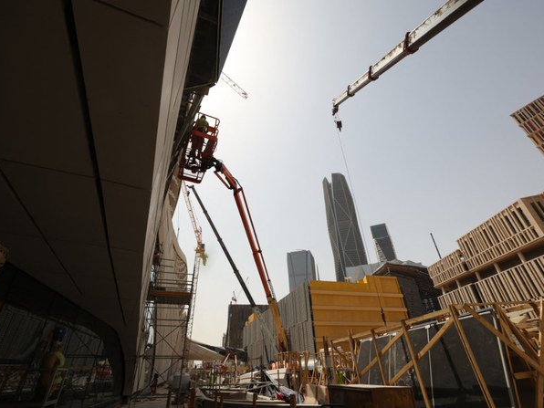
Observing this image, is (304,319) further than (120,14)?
Yes

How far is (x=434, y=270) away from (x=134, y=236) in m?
53.7

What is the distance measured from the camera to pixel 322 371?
14.1m

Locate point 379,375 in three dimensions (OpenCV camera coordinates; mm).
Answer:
(3276, 5272, 8223)

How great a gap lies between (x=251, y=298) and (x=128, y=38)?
26297mm

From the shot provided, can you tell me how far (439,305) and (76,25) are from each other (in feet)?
193

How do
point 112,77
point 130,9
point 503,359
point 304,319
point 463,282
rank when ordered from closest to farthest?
point 130,9
point 112,77
point 503,359
point 304,319
point 463,282

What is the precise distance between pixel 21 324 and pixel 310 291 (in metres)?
24.2

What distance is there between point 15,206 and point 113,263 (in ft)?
5.55

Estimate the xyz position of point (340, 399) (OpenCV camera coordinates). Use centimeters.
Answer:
(106, 304, 415)

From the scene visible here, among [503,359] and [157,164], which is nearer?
[157,164]

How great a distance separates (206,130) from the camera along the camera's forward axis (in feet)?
39.5

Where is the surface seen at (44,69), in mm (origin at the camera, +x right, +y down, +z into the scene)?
(-1359, -799, 1550)

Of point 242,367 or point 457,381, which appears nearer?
point 457,381

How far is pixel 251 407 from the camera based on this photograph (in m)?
6.95

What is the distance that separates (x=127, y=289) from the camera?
5.50 m

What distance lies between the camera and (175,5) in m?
1.34

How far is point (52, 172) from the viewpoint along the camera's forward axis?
2.33m

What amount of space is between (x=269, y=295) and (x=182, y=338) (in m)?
13.9

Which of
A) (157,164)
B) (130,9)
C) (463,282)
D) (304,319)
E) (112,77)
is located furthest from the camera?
(463,282)

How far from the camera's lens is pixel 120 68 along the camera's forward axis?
153 centimetres

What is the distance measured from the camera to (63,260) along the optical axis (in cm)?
418

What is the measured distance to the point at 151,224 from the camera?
381 centimetres
